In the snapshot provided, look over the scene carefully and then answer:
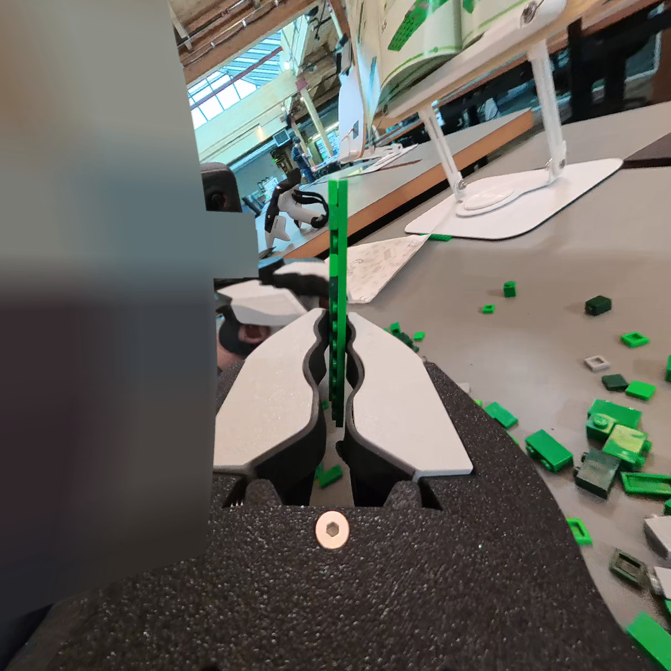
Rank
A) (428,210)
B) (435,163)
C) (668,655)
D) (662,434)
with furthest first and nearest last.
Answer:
1. (435,163)
2. (428,210)
3. (662,434)
4. (668,655)

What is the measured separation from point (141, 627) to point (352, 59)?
4548mm

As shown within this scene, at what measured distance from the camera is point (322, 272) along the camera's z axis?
0.179 metres

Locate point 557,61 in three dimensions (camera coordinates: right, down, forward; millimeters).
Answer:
(1713, -2118, 2174)

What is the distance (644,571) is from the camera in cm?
9.5

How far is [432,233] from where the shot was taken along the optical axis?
40.0 cm

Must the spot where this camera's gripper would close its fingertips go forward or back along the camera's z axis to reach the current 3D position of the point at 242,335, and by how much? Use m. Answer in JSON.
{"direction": "forward", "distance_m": 0.059}

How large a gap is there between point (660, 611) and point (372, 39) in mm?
493

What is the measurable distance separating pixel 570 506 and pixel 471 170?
25.46 inches

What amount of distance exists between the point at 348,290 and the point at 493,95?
7.846ft

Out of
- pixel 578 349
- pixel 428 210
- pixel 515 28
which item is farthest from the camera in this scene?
pixel 428 210

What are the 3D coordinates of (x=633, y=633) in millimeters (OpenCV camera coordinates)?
(89, 89, 84)

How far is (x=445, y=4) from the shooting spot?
0.269 meters

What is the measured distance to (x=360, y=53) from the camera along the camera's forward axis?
1.241 ft

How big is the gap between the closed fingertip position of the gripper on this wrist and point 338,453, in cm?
10.2

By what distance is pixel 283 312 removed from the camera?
152mm

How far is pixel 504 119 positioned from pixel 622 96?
179.7 cm

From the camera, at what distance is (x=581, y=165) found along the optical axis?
342 mm

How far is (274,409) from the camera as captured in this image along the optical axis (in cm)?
7.7

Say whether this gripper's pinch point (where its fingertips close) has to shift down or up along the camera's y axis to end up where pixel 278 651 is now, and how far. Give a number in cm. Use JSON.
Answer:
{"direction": "down", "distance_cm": 5.2}

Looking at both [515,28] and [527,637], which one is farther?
[515,28]

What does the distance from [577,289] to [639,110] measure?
42.4 centimetres

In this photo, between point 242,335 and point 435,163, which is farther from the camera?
point 435,163

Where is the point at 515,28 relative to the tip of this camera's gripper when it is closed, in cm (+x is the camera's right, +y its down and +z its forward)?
(15.0, -24.6, 9.1)

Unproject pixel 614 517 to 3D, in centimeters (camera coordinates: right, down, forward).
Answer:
(10.8, 7.1, 10.9)

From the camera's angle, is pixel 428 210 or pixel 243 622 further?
pixel 428 210

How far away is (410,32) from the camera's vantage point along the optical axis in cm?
27.8
